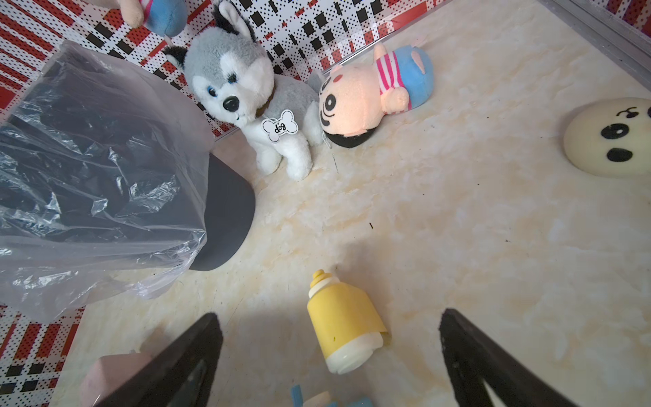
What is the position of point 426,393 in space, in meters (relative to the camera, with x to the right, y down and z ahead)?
(0.095, 0.175, 0.221)

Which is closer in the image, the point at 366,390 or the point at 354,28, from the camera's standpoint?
the point at 366,390

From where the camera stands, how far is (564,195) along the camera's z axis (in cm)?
23.1

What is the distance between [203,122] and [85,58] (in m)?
0.133

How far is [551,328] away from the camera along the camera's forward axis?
0.199 meters

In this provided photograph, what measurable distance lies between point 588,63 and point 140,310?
2.741ft

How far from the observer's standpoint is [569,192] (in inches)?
9.03

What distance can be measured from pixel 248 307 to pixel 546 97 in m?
0.485

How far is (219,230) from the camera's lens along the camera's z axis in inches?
14.94

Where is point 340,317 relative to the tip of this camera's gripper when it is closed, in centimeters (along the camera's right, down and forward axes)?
(1.1, 4.8, 11.1)

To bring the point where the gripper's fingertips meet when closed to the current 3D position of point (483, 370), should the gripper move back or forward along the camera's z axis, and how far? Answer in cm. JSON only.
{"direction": "back", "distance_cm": 2.4}

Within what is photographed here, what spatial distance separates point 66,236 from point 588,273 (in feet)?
1.617

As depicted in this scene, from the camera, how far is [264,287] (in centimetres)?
36.2

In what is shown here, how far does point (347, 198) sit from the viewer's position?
1.160 ft

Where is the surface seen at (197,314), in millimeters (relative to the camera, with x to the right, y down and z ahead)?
(-234, 191, 407)

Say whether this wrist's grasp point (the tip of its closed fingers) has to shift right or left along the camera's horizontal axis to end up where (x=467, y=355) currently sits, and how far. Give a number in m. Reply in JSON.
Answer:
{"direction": "right", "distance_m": 0.047}

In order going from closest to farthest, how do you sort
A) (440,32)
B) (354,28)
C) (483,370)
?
1. (483,370)
2. (440,32)
3. (354,28)

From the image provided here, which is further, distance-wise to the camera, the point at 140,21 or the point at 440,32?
the point at 440,32

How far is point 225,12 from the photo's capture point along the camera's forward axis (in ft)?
0.918

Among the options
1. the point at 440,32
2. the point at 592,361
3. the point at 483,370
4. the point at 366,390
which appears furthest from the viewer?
the point at 440,32

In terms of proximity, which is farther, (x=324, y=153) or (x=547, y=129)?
(x=324, y=153)

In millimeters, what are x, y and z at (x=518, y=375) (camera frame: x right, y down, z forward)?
(52, 45, 62)

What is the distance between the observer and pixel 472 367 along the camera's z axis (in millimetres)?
77

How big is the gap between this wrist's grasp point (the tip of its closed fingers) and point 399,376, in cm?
19.9

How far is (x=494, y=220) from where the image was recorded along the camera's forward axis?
0.823 feet

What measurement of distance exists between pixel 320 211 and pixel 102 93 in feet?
0.935

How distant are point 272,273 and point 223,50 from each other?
297mm
